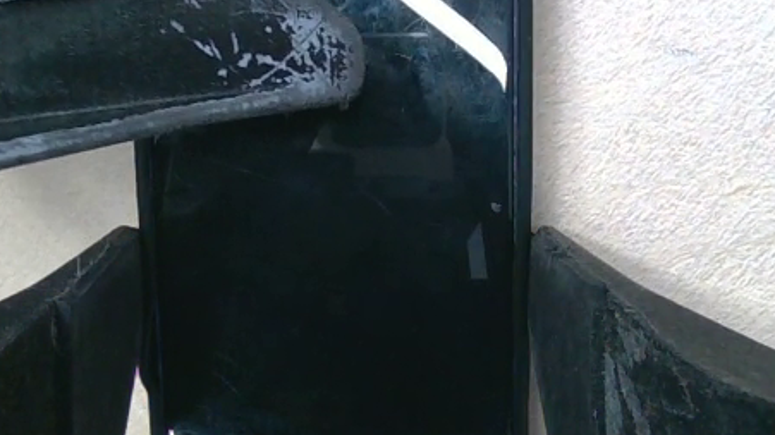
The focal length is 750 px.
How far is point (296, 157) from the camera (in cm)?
14.1
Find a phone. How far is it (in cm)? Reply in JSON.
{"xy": [334, 219], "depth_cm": 14.2}
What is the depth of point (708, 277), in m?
0.139
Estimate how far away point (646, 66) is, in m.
0.141
